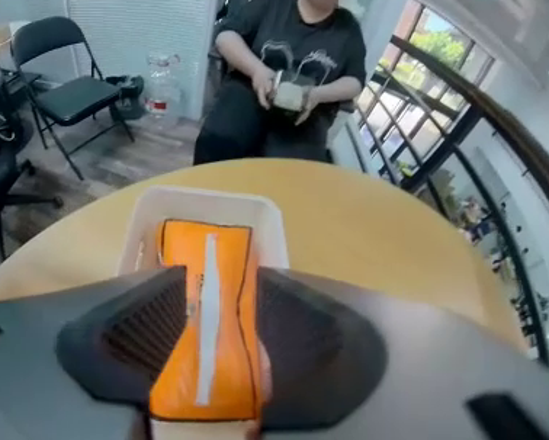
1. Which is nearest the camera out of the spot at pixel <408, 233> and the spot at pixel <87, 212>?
The spot at pixel <87, 212>.
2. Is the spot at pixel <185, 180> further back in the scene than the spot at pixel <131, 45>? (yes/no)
No.
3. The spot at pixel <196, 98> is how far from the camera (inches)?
47.3 inches.
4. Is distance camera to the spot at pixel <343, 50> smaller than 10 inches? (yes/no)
No.
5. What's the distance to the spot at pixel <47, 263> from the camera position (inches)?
6.9 inches.
